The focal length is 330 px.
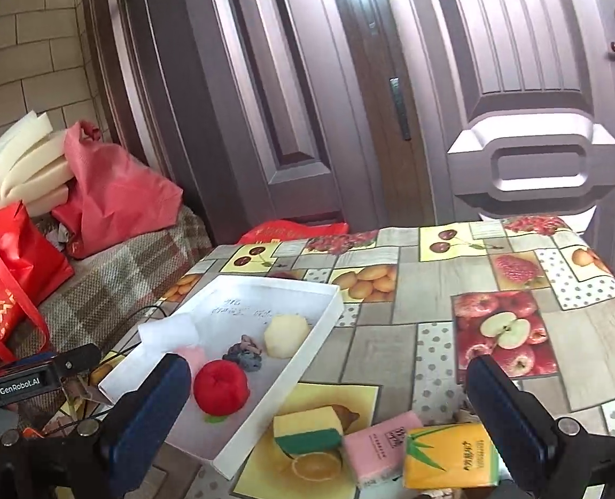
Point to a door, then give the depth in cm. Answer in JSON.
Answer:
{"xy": [492, 86], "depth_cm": 65.9}

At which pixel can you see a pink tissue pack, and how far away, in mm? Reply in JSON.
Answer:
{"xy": [378, 449], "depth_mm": 239}

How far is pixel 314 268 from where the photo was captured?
2.032 ft

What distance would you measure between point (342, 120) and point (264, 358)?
0.660 m

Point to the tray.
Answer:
(316,326)

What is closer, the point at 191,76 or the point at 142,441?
the point at 142,441

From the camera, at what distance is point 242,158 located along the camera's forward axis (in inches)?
39.78

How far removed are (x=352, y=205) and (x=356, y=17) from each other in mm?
526

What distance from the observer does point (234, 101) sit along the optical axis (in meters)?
0.924

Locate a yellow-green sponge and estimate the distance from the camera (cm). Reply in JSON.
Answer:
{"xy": [308, 430], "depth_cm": 26.2}

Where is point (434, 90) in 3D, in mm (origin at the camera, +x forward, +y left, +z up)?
(725, -314, 407)

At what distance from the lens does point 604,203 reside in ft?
2.121

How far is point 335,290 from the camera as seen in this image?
1.553 ft

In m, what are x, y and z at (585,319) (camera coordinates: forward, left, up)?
(0.302, -0.353, -0.087)

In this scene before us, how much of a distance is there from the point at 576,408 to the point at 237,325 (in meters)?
0.480

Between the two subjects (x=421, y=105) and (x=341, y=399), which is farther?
(x=421, y=105)

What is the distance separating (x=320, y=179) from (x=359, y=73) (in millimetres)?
361

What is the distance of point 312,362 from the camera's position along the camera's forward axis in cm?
40.3

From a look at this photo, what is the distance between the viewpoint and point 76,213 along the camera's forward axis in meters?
0.692

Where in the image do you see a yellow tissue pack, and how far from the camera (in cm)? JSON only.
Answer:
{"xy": [450, 454], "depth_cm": 19.1}

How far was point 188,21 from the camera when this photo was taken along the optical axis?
83.9cm
